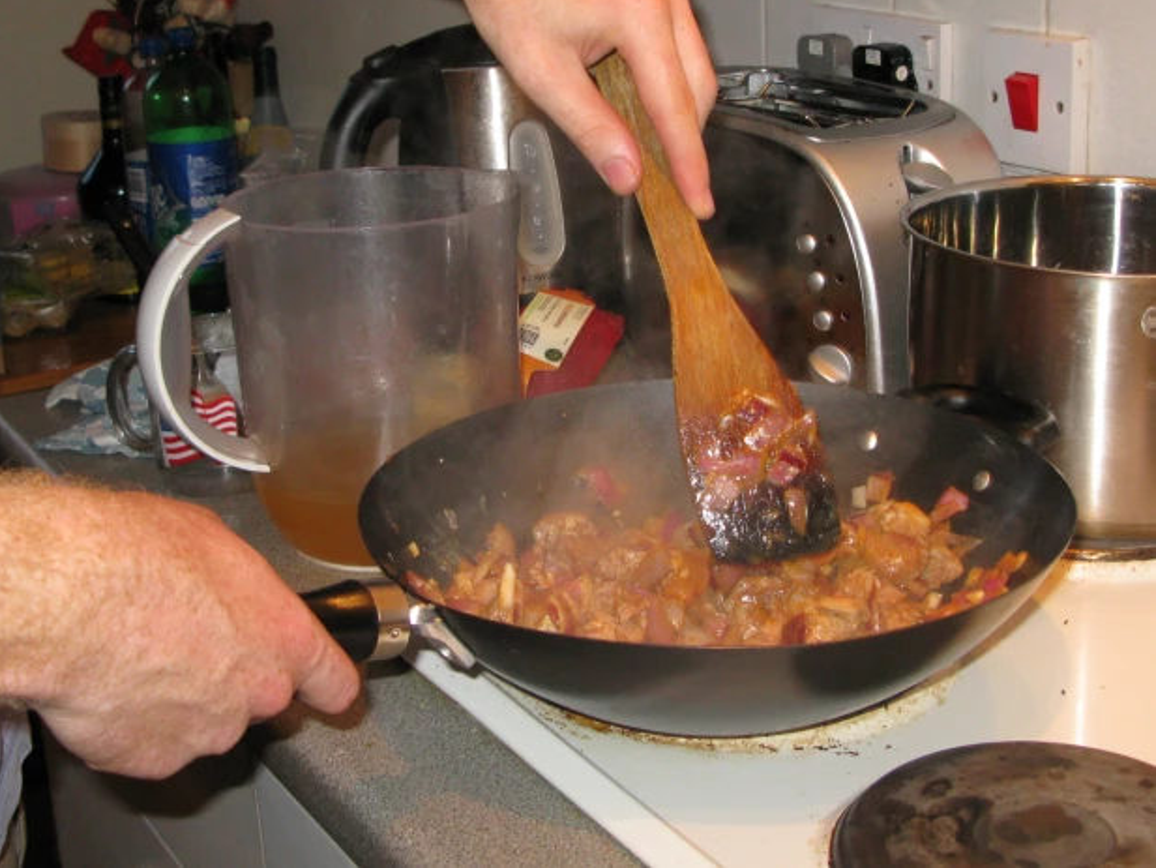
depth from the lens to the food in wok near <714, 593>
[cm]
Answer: 102.8 centimetres
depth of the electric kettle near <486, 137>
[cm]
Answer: 128.8 centimetres
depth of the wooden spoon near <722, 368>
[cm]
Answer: 103.5 centimetres
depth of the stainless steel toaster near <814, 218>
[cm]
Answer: 115.7 centimetres
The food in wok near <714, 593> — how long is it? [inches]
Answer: 10.7 inches
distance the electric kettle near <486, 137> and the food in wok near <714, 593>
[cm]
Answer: 35.8 centimetres
